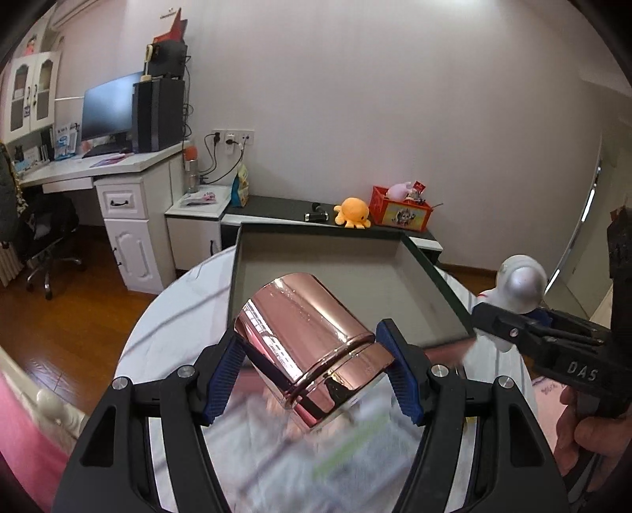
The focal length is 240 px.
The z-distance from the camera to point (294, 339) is 85mm.
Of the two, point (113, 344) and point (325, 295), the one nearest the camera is point (325, 295).
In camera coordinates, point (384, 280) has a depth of 380mm.
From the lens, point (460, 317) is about 263mm away.
